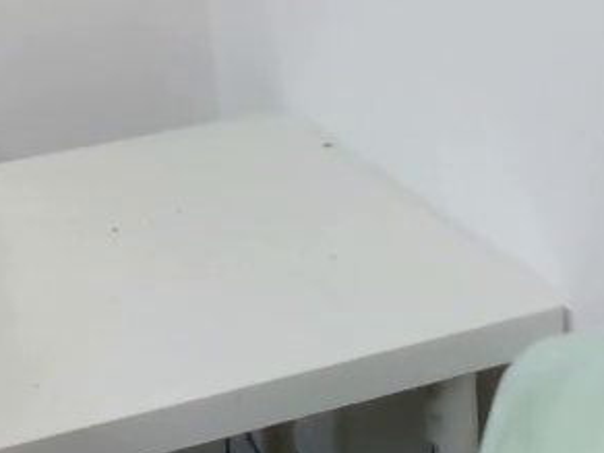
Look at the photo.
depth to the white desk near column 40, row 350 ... 79.5 cm
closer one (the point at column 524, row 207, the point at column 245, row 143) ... the point at column 524, row 207
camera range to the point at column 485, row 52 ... 75.5 cm
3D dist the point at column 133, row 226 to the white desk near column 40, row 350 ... 18.2 cm
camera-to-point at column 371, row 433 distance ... 87.0 cm
